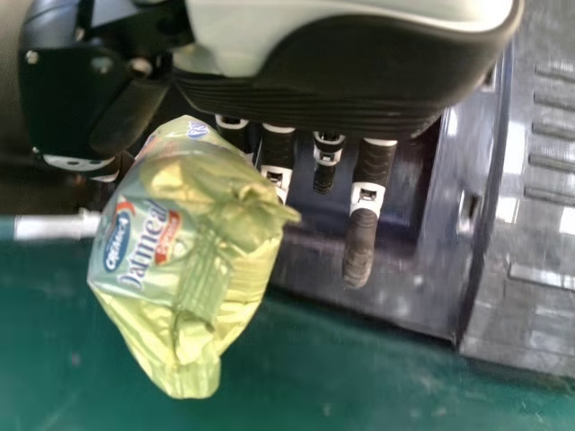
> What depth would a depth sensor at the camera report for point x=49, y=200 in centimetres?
24.7 cm
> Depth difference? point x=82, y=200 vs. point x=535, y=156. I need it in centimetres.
13.0 cm
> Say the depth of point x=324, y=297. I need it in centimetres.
22.5 cm
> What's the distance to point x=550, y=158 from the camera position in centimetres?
15.0 cm
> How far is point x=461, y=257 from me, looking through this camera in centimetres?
19.2 cm
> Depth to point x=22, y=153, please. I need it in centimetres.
21.6 cm
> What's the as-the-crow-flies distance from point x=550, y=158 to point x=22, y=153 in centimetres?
37.5 cm
